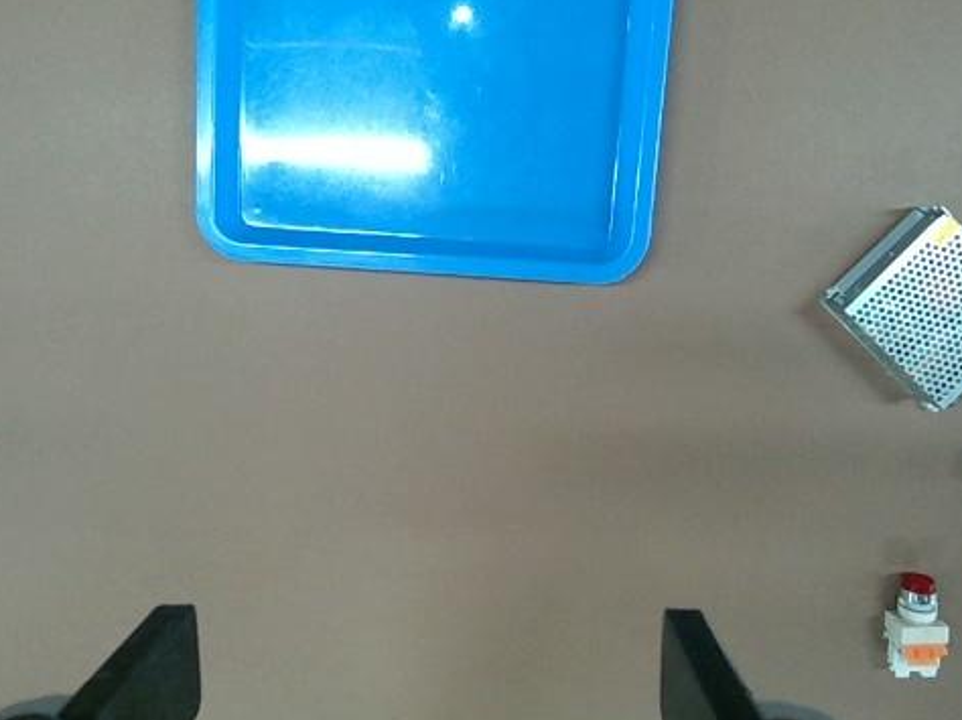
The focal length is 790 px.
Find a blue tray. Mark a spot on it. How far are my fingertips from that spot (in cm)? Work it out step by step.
Where the fingertips would meet: pixel (430, 652), depth: about 16.4 cm
Blue tray: pixel (435, 61), depth: about 57.9 cm
Ahead = object depth - fingertip depth = 57.9 - 16.4 = 41.5 cm
Right of the fingertips: about -2.2 cm
Down from the fingertips: about -27.9 cm
Total distance = sqrt(ahead^2 + right^2 + down^2) = sqrt(41.5^2 + (-2.2)^2 + (-27.9)^2) = 50.1 cm
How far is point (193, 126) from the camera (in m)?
0.590
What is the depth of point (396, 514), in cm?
63.8
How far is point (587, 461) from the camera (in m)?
0.627
